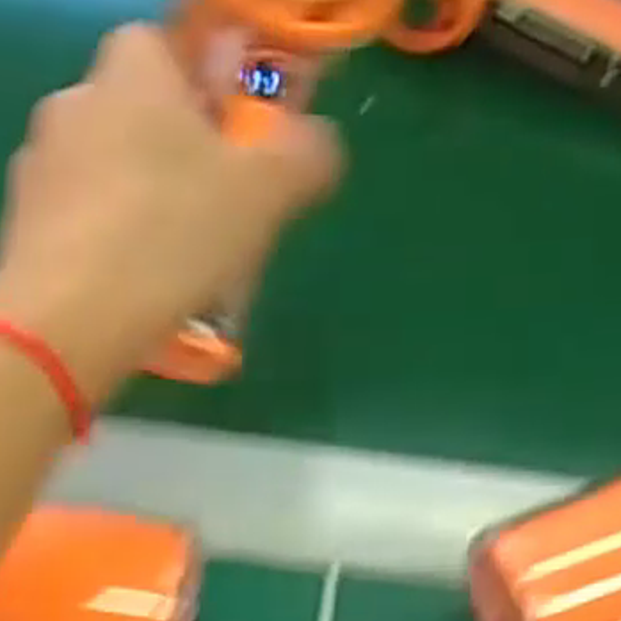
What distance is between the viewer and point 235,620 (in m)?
0.385

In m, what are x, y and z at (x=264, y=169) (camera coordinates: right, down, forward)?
(-0.012, -0.037, 0.330)

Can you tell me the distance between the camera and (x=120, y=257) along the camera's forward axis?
298mm

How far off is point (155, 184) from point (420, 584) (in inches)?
6.61

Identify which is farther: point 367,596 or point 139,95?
point 367,596

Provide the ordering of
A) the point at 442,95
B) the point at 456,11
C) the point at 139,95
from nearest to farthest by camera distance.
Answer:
the point at 139,95
the point at 456,11
the point at 442,95

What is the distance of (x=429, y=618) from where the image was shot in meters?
0.397

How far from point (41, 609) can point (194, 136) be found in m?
0.132

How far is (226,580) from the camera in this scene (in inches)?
15.38

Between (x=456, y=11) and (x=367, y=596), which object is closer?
(x=367, y=596)

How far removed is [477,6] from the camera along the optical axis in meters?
0.513

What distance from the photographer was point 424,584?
401mm

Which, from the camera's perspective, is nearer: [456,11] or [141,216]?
[141,216]

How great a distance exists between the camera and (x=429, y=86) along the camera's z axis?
560 millimetres

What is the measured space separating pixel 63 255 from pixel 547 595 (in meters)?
0.157

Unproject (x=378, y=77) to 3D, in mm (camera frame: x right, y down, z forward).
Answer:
(30, -104, 556)

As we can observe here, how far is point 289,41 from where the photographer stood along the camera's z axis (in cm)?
36.1

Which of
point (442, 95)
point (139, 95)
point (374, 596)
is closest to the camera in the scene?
point (139, 95)

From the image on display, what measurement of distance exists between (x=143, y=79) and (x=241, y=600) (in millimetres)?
160

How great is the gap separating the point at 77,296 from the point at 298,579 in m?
0.144

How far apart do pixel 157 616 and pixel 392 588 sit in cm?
9.2

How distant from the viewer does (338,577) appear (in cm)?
39.8

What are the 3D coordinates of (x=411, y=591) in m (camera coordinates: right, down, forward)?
(0.032, 0.090, 0.400)
